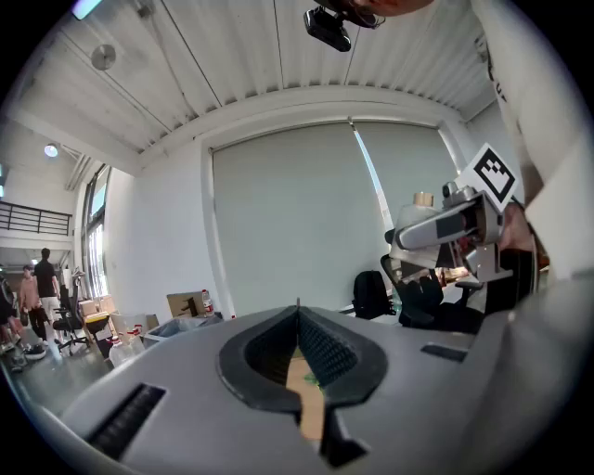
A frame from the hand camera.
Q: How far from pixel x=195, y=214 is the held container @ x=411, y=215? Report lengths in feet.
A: 5.2 ft
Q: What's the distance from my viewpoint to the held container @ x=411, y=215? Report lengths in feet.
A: 0.5 ft
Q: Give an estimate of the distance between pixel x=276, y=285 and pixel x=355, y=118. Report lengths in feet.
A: 7.2 ft
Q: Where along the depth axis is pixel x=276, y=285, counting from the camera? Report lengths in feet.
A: 4.3 ft
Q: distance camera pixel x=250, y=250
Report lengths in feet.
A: 4.4 ft
